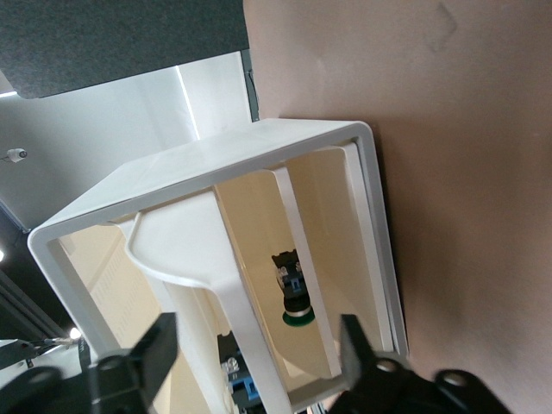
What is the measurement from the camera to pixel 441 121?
0.218m

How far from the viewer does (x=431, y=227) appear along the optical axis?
264 mm

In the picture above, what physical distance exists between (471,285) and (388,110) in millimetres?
149

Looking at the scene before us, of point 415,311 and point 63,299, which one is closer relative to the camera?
point 63,299

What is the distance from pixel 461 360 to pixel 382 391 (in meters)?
0.237

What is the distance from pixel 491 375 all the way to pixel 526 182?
16.1 cm

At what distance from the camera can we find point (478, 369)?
0.861 ft

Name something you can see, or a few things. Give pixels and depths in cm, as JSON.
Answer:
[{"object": "curved white handle", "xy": [199, 276], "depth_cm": 15.2}, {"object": "boxy white cabinet", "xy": [208, 181], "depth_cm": 27.2}]

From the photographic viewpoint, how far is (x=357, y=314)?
1.397 ft

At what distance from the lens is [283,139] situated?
31.6 cm

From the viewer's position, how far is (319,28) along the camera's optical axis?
0.347 m

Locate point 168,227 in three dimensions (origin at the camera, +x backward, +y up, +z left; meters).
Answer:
(-0.227, -0.011, 0.075)

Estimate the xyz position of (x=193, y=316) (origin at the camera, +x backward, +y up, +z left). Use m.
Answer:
(-0.318, -0.101, 0.081)

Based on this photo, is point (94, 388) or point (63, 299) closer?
point (94, 388)

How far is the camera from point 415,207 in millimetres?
279

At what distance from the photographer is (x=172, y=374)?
0.374 meters
